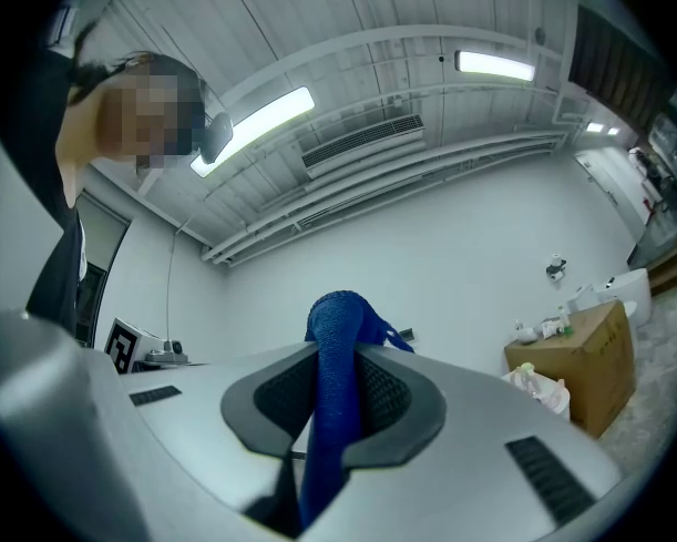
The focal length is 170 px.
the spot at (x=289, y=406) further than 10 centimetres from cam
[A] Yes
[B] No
B
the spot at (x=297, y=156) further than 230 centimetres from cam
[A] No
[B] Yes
A
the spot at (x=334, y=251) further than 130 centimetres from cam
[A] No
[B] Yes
B
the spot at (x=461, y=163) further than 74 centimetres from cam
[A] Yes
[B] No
A
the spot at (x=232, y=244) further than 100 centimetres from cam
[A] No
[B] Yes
B
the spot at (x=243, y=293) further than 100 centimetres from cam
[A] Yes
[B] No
A
